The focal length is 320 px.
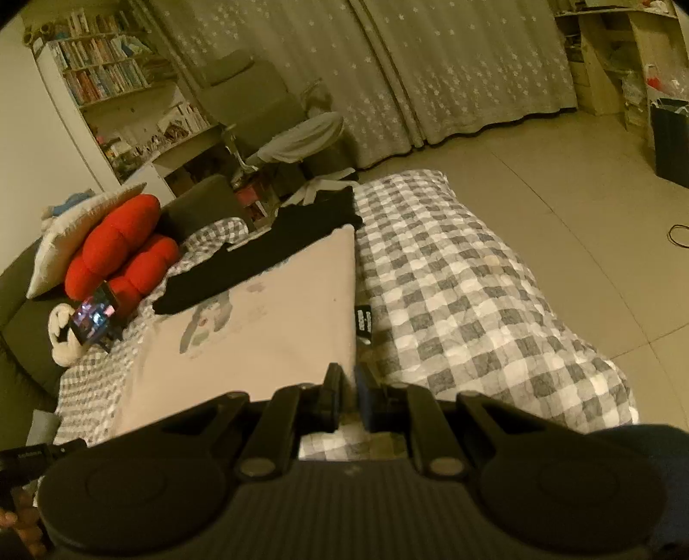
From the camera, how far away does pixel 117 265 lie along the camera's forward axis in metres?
0.676

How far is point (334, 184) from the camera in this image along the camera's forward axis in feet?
5.635

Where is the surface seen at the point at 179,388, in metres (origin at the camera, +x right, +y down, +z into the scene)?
(-0.196, 0.104, 0.319)

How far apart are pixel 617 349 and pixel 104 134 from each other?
2415 millimetres

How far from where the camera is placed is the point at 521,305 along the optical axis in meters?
0.248

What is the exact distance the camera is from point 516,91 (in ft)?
4.988

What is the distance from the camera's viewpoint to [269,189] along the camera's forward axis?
7.269 feet

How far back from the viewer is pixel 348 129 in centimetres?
184.1

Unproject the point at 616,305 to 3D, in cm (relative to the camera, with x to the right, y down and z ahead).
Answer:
(66.5, 2.1, 60.2)

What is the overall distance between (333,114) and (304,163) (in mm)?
363

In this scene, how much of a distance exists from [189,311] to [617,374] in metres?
0.567

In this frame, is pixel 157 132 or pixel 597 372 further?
pixel 157 132

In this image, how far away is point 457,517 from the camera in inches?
1.62

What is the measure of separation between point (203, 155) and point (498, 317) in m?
2.222

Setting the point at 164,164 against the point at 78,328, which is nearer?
the point at 78,328

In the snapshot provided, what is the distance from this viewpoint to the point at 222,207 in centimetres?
91.8

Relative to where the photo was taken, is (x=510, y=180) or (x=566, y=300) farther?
(x=510, y=180)
